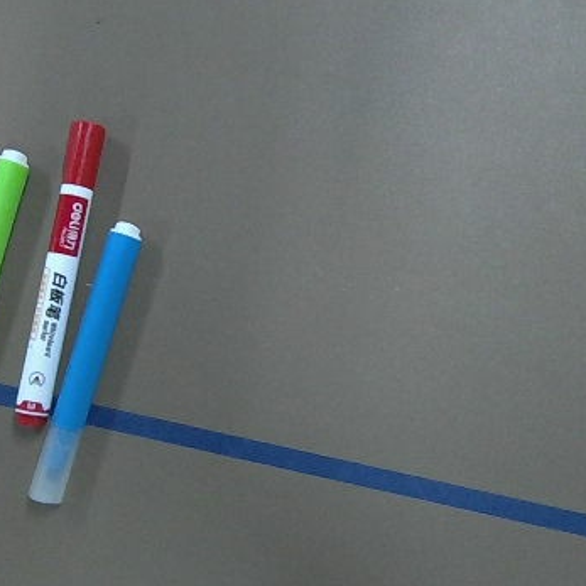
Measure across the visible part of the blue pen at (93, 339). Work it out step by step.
Actual size ≈ 13.3 cm
Edge pixels: (43, 501), (129, 224)
Size in pixels = √((129 - 43)² + (501 - 224)²) = 290 px
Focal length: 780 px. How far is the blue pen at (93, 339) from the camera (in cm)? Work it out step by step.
Depth = focal length × actual size / size in pixels = 780 × 13.3 / 290 = 35.8 cm
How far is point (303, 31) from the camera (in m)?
0.38
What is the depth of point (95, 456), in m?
0.37
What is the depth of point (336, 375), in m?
0.36
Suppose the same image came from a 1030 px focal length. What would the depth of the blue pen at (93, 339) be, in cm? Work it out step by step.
Depth = focal length × actual size / size in pixels = 1030 × 13.3 / 290 = 47.2 cm
